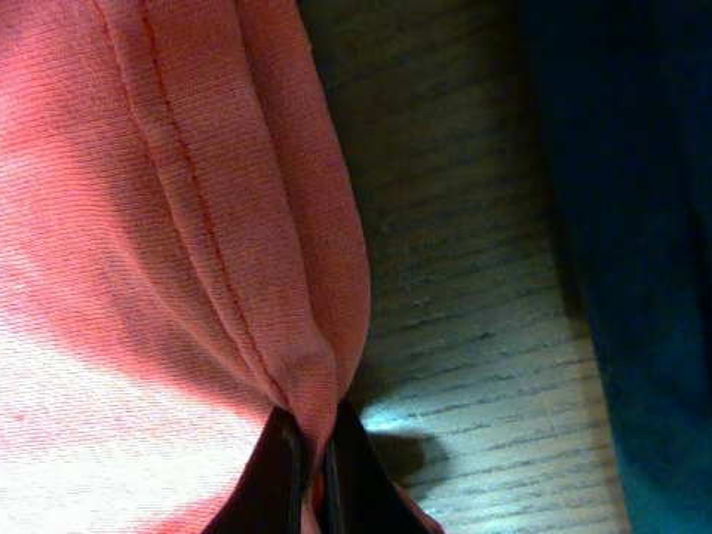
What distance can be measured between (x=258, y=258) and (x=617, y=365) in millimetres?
61

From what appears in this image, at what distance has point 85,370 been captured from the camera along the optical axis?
0.086 meters

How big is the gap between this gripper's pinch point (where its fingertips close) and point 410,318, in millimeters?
32

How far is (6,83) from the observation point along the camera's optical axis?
0.066 m

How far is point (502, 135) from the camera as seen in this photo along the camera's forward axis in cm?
7.5

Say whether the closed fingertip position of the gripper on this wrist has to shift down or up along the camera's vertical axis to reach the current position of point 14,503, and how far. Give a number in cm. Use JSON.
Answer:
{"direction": "down", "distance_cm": 1.9}

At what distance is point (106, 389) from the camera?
0.290ft

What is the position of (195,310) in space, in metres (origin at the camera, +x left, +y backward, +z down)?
(0.028, -0.081, 0.008)

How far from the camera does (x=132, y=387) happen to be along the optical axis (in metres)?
0.088

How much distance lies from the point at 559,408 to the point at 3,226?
10.6 centimetres

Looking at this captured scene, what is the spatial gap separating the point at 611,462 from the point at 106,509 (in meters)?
0.109

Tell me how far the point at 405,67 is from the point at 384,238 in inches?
1.03

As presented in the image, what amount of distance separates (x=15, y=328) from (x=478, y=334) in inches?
3.30

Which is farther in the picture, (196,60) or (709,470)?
(709,470)

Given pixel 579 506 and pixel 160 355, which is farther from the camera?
pixel 579 506

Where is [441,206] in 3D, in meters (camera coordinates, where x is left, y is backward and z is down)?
(-0.013, -0.079, -0.010)

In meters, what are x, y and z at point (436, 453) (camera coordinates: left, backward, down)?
(-0.016, -0.100, 0.038)

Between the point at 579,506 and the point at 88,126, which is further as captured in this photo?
the point at 579,506

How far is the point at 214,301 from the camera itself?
0.080m

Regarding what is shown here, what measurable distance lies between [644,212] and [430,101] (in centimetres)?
3.7

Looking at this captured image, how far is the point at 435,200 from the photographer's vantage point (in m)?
0.078

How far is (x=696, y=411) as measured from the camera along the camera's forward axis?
9.0cm

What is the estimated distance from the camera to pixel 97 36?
0.212ft

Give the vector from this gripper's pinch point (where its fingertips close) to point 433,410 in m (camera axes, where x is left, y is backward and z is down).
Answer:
(-0.024, -0.001, -0.007)

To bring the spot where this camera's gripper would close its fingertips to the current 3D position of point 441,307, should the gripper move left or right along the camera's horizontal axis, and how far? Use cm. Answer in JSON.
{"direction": "right", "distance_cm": 2.4}
